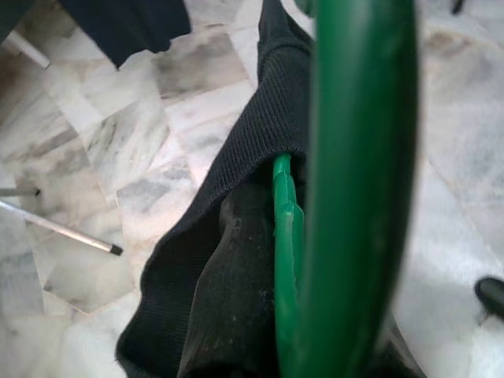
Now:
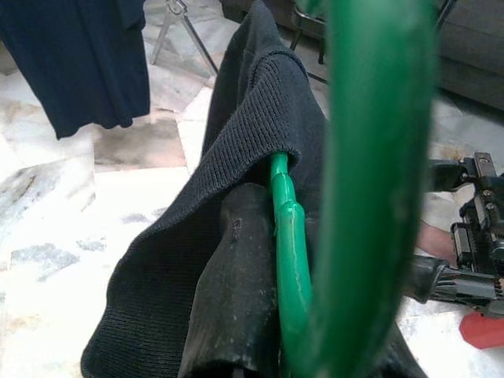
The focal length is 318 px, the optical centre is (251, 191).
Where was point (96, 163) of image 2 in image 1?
[163, 98]
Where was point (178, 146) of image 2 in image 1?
[235, 60]
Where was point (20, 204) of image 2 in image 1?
[112, 150]
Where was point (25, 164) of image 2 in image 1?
[105, 114]
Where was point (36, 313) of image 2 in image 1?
[148, 237]
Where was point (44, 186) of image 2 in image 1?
[125, 130]
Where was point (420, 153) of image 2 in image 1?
on the gripper
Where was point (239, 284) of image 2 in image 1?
on the gripper
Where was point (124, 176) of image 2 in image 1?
[191, 103]
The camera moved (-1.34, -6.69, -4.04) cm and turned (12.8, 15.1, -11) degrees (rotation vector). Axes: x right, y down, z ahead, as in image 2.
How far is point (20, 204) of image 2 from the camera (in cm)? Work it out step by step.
In image 1: (112, 150)
Lens distortion: small
With the camera's turn undone = (112, 150) rotated by (-12.8, -15.1, 11) degrees = (5, 182)
Parallax in y = 182 - 204 = -22 px
Pixels from centre = 182 - 191 = -9 px
Depth = (focal length × move down - pixels from centre × move ahead) / parallax = (318 × (-6.69) - (-9) × (-4.04)) / (-22) = (-2127.42 - 36.36) / (-22) = -2163.78 / (-22) = 98.4 cm
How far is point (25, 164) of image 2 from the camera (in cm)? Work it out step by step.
In image 1: (105, 114)
Lens distortion: small
With the camera's turn undone = (105, 114) rotated by (-12.8, -15.1, 11) degrees = (10, 142)
Parallax in y = 142 - 164 = -22 px
Pixels from centre = 142 - 191 = -49 px
Depth = (focal length × move down - pixels from centre × move ahead) / parallax = (318 × (-6.69) - (-49) × (-4.04)) / (-22) = (-2127.42 - 197.96) / (-22) = -2325.38 / (-22) = 105.7 cm
